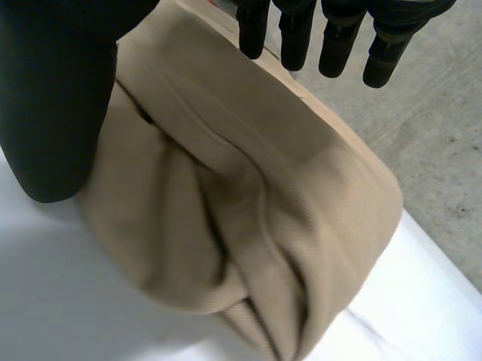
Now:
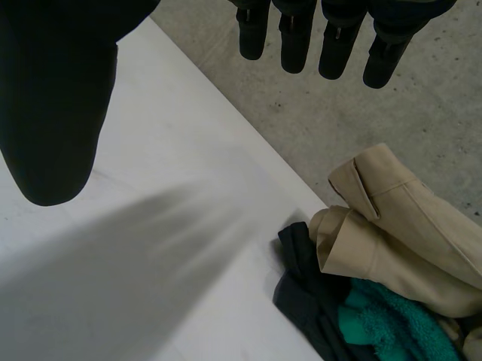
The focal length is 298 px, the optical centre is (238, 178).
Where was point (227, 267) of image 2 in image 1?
out of view
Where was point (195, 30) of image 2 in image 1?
[359, 120]
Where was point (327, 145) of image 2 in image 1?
out of view
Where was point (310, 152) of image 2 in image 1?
out of view
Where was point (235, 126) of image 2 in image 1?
[414, 232]
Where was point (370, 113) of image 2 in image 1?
out of view
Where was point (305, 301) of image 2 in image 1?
out of view
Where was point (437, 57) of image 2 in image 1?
out of view
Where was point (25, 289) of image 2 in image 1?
out of view
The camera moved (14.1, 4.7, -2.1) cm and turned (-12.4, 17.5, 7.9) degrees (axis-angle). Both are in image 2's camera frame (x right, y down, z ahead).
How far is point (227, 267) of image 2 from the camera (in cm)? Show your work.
Match in image 1: out of view, so can't triangulate
Depth by eye ≈ 26.5 cm
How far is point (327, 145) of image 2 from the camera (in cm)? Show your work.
Match in image 1: out of view, so can't triangulate
Depth by eye ≈ 64.9 cm
